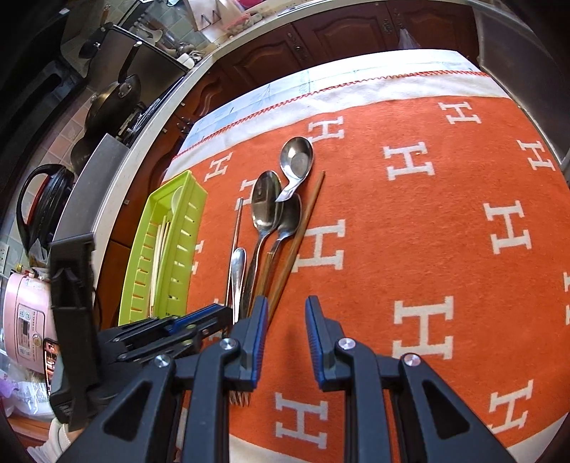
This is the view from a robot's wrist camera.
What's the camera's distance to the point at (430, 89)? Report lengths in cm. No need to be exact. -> 18
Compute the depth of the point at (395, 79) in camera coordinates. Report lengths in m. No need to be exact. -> 0.22
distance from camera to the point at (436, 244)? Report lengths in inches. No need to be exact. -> 5
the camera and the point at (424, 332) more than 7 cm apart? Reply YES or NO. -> YES
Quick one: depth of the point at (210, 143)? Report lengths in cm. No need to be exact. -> 37
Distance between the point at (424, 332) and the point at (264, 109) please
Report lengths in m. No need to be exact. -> 0.38
